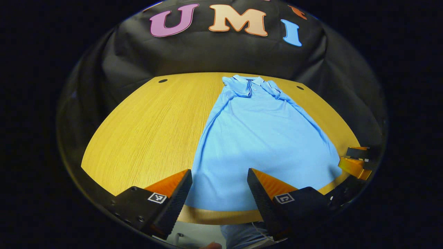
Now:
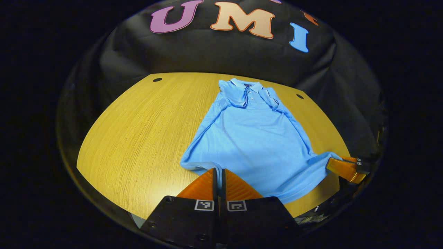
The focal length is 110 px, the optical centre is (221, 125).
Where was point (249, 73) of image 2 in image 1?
[249, 70]
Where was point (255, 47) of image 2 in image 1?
[252, 45]
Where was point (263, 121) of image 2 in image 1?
[268, 107]
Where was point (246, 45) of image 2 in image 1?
[243, 44]
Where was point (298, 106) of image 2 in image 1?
[299, 95]
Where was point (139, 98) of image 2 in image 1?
[148, 96]
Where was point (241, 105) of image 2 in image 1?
[246, 95]
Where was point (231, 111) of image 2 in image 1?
[238, 100]
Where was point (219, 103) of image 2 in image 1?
[225, 94]
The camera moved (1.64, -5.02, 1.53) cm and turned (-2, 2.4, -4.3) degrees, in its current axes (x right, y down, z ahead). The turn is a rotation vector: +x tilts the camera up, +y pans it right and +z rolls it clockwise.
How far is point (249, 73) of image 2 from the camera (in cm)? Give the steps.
In image 1: (249, 70)
Lens distortion: too large to triangulate
Estimated depth ≈ 56.8 cm
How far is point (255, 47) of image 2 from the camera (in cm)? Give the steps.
In image 1: (252, 45)
Lens distortion: too large to triangulate
Estimated depth ≈ 42.3 cm
